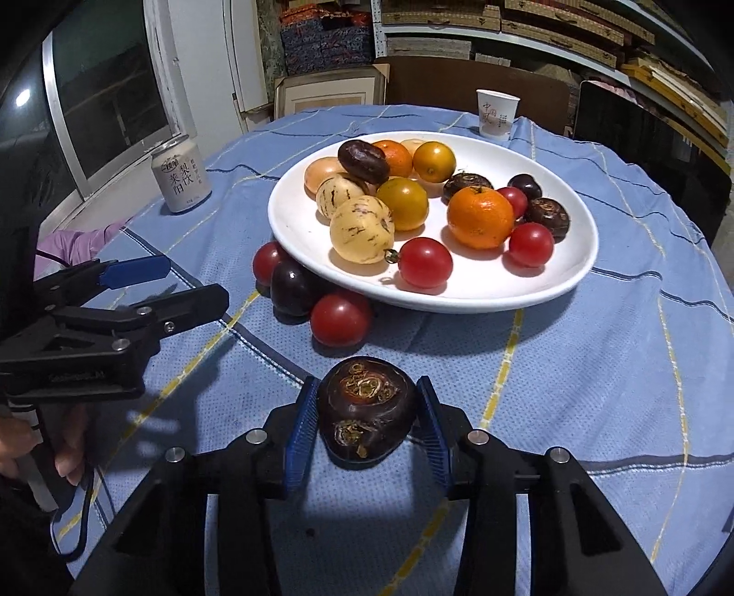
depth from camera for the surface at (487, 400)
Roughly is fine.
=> Depth: 0.13 meters.
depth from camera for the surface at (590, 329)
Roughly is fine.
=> Depth: 0.14 meters.
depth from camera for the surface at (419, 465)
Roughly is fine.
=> Depth: 0.11 meters.
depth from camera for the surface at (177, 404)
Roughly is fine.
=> Depth: 0.13 meters.
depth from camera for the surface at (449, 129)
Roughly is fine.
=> Depth: 0.40 meters.
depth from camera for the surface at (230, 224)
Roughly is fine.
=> Depth: 0.23 meters.
